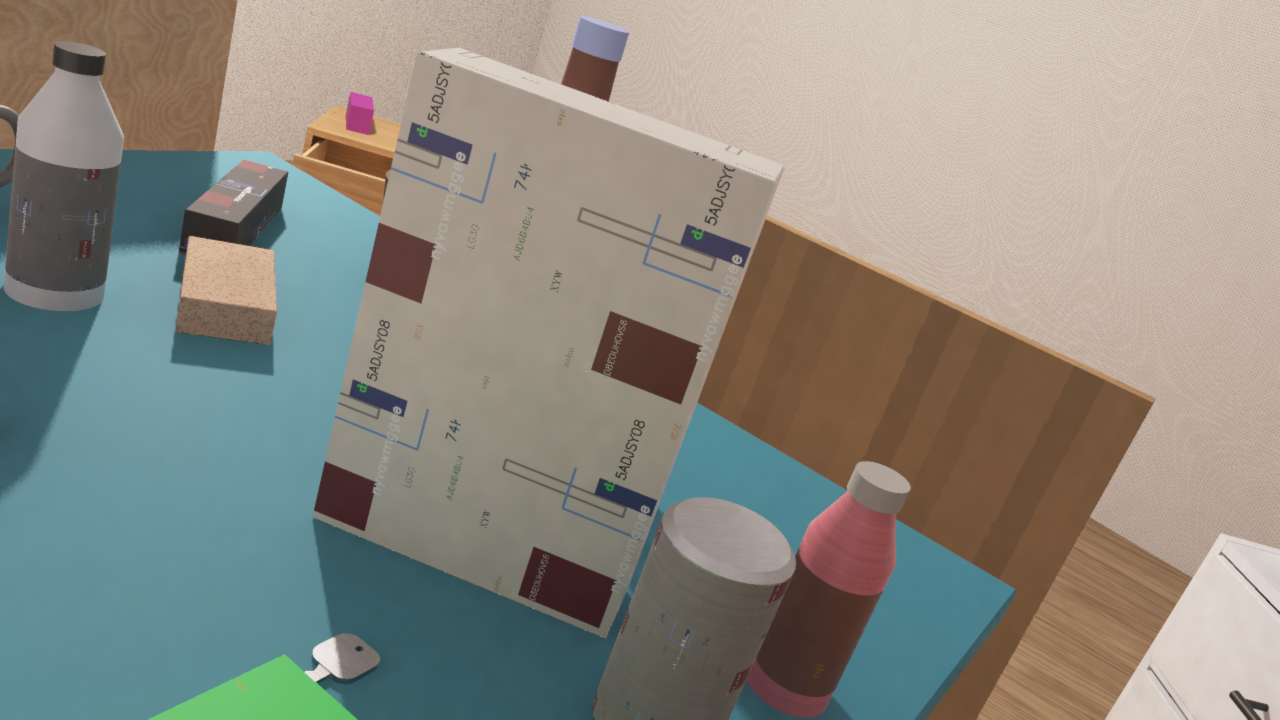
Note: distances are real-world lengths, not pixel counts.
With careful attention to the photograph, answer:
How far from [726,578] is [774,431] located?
2.278 ft

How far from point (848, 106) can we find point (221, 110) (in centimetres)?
232.5

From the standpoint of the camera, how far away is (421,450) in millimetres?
572

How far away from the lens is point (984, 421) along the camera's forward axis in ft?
3.327

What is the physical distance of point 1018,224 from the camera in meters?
3.477

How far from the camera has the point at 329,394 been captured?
0.737 metres

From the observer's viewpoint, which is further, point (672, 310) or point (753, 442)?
point (753, 442)

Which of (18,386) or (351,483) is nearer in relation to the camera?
(351,483)

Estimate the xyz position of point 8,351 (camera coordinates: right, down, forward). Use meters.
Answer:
(-0.399, -0.005, 0.661)

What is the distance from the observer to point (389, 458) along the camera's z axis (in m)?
0.578

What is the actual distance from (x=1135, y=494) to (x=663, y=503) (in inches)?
118.99

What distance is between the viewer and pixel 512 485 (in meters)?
0.567

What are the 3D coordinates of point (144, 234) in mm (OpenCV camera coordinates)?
(-419, -106, 884)

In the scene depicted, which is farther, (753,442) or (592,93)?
(753,442)

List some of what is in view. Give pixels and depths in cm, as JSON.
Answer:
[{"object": "bottle", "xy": [831, 594], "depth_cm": 54.7}]

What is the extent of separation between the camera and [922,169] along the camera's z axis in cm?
367.8

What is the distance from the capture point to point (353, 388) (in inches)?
22.41

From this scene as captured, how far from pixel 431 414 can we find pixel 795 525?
325mm
